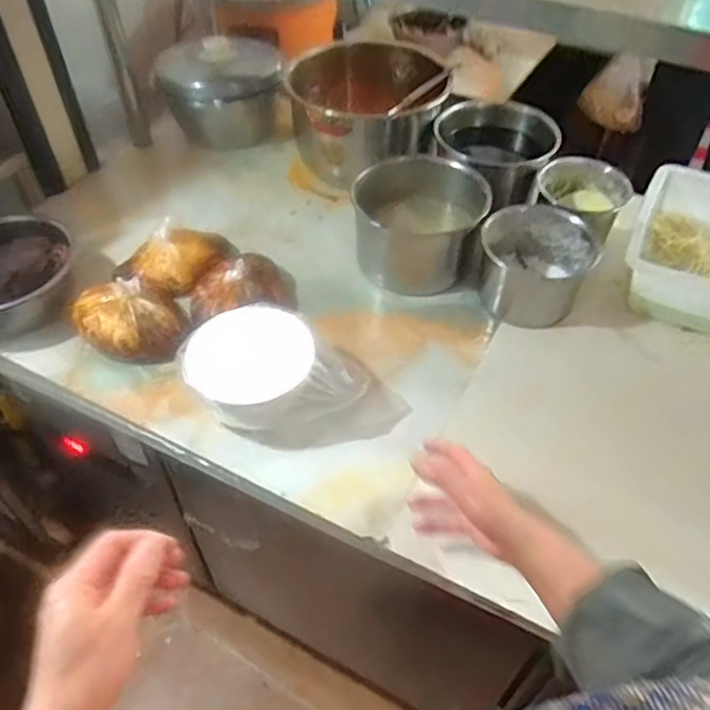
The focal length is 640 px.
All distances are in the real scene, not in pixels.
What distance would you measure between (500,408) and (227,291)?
41.0 cm

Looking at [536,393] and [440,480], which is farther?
[536,393]

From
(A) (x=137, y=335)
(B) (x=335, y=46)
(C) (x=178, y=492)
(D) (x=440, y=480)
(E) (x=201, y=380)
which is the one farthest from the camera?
(B) (x=335, y=46)

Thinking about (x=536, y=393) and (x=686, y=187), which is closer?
(x=536, y=393)

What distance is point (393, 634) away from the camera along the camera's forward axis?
1225 millimetres

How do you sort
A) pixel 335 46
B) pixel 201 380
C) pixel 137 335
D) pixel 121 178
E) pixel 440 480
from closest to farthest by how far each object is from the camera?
pixel 440 480 → pixel 201 380 → pixel 137 335 → pixel 335 46 → pixel 121 178

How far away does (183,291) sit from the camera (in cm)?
94.5

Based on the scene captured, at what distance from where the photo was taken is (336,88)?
3.866 ft

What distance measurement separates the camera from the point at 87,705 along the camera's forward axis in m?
0.363

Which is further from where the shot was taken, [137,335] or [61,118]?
[61,118]

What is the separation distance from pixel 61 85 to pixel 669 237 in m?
1.026

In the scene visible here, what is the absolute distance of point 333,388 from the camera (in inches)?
29.57

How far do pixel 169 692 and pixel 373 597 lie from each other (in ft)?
1.735

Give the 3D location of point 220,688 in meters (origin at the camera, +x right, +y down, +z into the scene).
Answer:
(-0.286, 0.707, 1.354)

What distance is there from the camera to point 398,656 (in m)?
1.241

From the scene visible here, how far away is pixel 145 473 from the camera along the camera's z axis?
101.5cm

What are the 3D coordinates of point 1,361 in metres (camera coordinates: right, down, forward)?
(-0.484, 0.009, 0.875)

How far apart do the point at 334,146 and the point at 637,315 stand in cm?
56.4

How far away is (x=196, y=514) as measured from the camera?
1.036 m

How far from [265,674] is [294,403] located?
3.043 ft

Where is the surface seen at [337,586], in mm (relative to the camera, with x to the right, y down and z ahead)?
(-33, 436, 1203)

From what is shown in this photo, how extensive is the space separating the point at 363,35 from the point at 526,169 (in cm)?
95.7

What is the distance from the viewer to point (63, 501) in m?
1.546
